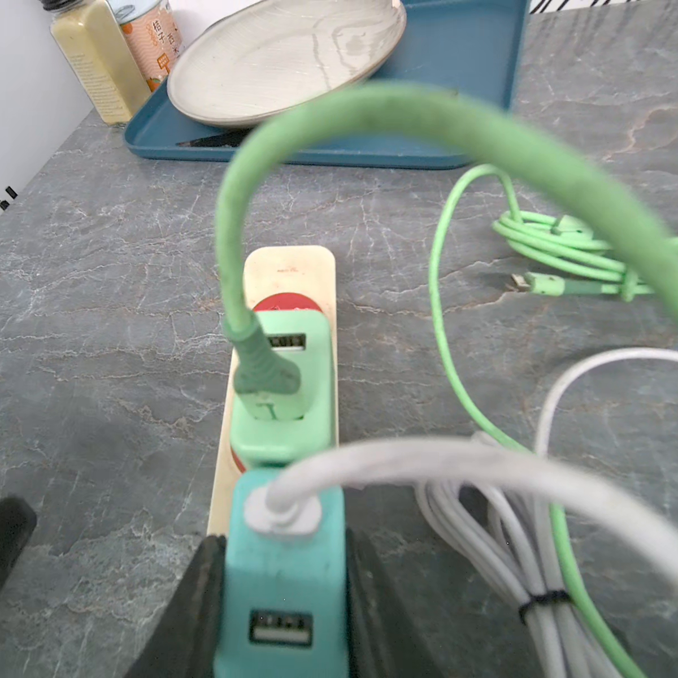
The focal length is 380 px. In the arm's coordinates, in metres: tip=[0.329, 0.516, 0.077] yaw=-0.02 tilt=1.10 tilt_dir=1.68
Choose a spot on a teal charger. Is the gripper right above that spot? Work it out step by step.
Teal charger: pixel (281, 586)
Going straight down, the gripper lands at: (285, 554)
Error right in the picture: about 0.004 m
Error up in the picture: about -0.008 m
Picture right, in the arm's axes = (cos(yaw), sin(yaw)) = (cos(-0.02), sin(-0.02)) = (1.000, -0.020)
Picture up, in the arm's axes = (-sin(yaw), cos(yaw)) = (0.020, 1.000)
Move = error right * picture right + error up * picture up = 0.004 * (1.000, -0.020) + (-0.008) * (0.020, 1.000) = (0.004, -0.008) m
Target = tip + move = (0.329, 0.516) + (0.004, -0.008) = (0.333, 0.508) m
Length of the move = sqrt(0.004^2 + (-0.008)^2) = 0.009 m
Lined up (within 0.02 m)? 0.009 < 0.02, so yes
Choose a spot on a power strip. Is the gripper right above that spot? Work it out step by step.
Power strip: pixel (289, 264)
Going straight down, the gripper lands at: (285, 554)
Error right in the picture: about -0.004 m
Error up in the picture: about 0.121 m
Picture right, in the arm's axes = (cos(yaw), sin(yaw)) = (cos(-0.02), sin(-0.02)) = (1.000, -0.020)
Picture up, in the arm's axes = (-sin(yaw), cos(yaw)) = (0.020, 1.000)
Move = error right * picture right + error up * picture up = -0.004 * (1.000, -0.020) + 0.121 * (0.020, 1.000) = (-0.002, 0.121) m
Target = tip + move = (0.329, 0.516) + (-0.002, 0.121) = (0.327, 0.637) m
Length of the move = sqrt((-0.002)^2 + 0.121^2) = 0.121 m
Lined up (within 0.02 m)? 0.121 >= 0.02, so no
